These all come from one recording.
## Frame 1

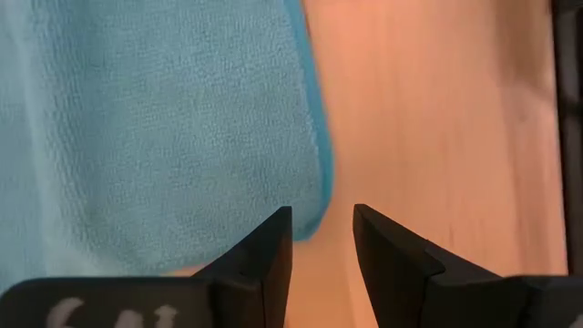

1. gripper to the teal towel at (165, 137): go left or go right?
left
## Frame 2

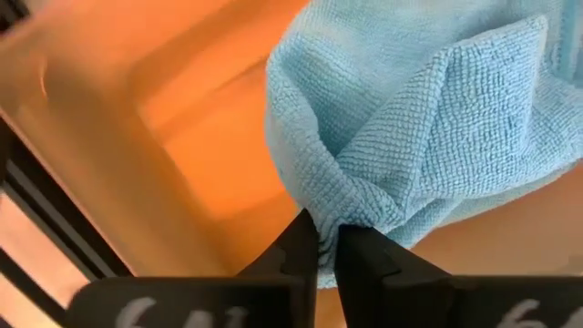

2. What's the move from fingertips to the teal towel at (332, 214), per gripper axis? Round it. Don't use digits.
zero centimetres right, one centimetre up, two centimetres back
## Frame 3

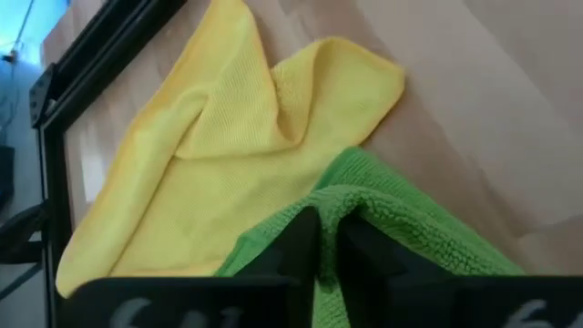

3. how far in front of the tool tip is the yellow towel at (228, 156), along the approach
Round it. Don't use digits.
ten centimetres
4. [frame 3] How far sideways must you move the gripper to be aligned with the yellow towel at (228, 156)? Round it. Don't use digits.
six centimetres left
